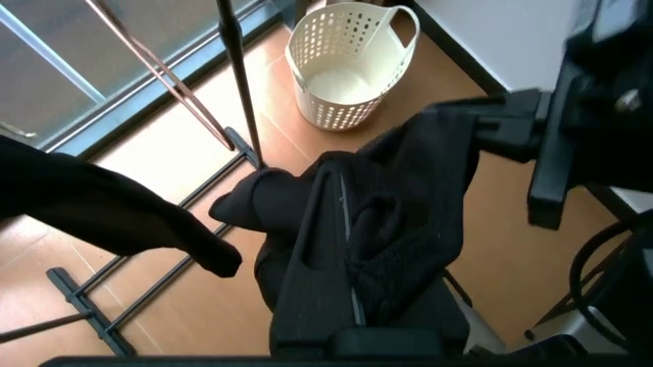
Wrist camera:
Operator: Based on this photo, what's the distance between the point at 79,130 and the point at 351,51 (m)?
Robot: approx. 1.03m
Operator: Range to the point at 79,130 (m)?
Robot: approx. 1.14m
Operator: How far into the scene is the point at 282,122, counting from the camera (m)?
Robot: approx. 1.32m
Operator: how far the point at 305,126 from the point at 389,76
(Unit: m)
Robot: approx. 0.37m
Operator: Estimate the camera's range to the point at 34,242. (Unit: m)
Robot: approx. 1.10m
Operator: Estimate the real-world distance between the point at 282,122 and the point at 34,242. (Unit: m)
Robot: approx. 0.94m
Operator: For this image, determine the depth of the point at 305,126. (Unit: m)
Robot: approx. 1.34m
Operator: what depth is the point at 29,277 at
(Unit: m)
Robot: approx. 1.08m
